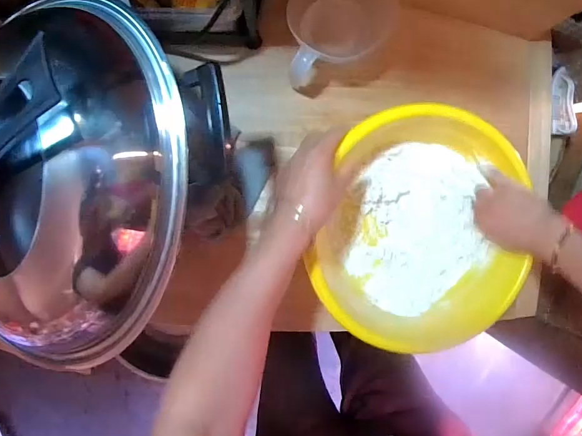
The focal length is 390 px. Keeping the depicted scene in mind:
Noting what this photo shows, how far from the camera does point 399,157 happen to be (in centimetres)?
51.5

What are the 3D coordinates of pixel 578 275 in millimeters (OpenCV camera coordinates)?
(280, 63, 301)

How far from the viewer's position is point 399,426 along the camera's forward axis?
45.9 cm

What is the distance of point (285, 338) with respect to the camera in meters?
0.864

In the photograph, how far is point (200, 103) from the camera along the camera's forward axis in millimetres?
307

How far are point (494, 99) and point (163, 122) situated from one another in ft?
1.710

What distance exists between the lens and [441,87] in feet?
1.839

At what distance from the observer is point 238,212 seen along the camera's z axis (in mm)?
525

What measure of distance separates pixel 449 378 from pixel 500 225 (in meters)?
1.030

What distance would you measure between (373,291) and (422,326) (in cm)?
9.0

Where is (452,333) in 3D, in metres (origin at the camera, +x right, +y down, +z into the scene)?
(0.195, 0.149, 0.438)

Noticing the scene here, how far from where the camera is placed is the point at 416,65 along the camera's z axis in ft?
1.736

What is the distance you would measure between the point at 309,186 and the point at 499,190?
241mm

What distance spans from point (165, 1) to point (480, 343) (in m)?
1.314

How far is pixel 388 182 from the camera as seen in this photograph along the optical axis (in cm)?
52.1

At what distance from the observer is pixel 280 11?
47.6cm

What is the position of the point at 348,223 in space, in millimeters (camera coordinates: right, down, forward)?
(80, 7, 530)
